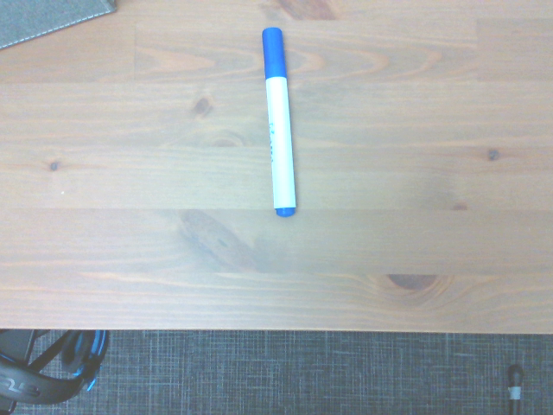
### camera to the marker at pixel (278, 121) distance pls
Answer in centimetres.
approximately 36.9 centimetres

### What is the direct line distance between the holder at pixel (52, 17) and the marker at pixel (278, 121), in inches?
approximately 7.1 inches

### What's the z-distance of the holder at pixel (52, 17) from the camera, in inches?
approximately 15.0 inches

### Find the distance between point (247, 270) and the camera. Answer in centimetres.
approximately 38.0 centimetres

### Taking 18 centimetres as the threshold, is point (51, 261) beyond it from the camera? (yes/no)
yes

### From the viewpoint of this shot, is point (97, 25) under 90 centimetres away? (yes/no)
yes

